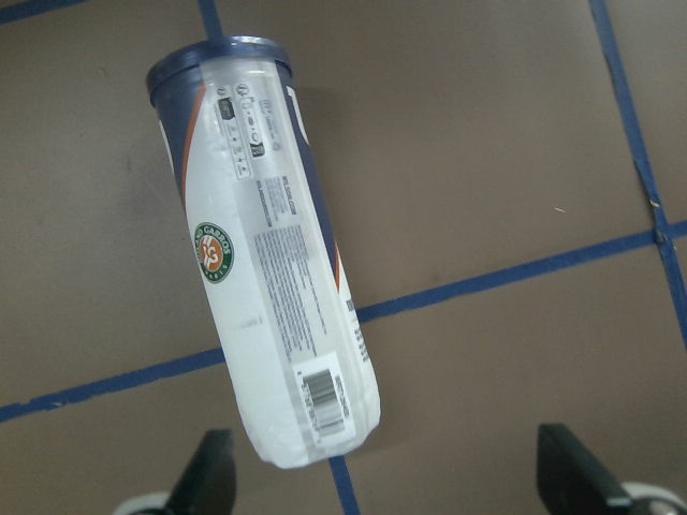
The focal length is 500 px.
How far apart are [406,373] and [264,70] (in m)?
0.194

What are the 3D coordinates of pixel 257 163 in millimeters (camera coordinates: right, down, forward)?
(-41, -45, 235)

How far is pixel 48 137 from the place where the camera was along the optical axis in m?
0.307

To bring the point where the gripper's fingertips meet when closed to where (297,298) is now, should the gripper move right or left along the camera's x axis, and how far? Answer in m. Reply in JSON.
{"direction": "left", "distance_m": 0.034}

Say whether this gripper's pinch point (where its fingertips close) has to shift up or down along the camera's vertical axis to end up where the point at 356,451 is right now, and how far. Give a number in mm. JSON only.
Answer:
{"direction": "down", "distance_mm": 62}

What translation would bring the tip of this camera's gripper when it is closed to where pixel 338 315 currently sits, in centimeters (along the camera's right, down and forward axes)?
(-1.5, -3.0, 8.6)

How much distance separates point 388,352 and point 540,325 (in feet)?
0.320

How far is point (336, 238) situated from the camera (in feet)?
1.018

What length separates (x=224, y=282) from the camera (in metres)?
0.241

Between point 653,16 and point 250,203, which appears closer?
point 250,203

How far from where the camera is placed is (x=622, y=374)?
31.4 cm

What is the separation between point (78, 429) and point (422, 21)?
0.332 m

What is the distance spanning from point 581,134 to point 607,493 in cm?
26.0

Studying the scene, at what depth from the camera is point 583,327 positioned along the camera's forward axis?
0.314 m

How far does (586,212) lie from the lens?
314 mm

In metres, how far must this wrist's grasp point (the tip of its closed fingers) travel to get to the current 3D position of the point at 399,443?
0.163

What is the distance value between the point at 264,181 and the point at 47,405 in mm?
205

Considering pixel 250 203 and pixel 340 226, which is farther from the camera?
pixel 340 226

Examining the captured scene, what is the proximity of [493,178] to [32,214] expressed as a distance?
287 millimetres

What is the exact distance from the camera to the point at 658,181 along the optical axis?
0.316m

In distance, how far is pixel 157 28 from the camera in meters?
0.309

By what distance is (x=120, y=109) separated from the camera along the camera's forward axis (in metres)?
0.308

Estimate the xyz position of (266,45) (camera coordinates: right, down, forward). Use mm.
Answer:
(-38, -105, 243)

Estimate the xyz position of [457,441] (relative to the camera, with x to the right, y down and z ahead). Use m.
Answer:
(0.071, 0.114, 0.312)
